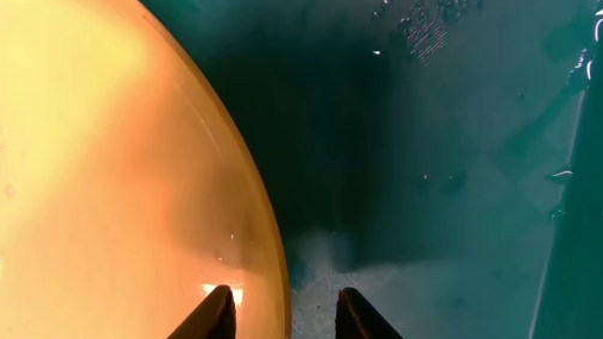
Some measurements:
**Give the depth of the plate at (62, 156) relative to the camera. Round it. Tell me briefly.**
Estimated at 10 cm.

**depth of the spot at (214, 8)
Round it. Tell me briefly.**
Depth: 9 cm.

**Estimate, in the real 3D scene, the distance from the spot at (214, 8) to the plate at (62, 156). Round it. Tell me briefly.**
Around 6 cm.

